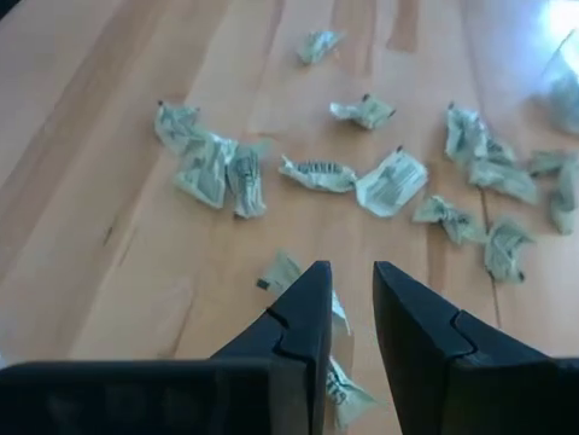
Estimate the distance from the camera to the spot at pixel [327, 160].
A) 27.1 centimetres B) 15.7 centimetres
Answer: A) 27.1 centimetres
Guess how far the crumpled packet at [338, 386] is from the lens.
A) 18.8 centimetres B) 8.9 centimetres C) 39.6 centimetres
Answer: A) 18.8 centimetres
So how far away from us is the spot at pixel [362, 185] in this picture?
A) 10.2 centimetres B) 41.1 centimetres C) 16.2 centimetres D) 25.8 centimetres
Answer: D) 25.8 centimetres
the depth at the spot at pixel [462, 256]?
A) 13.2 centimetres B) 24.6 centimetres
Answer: B) 24.6 centimetres
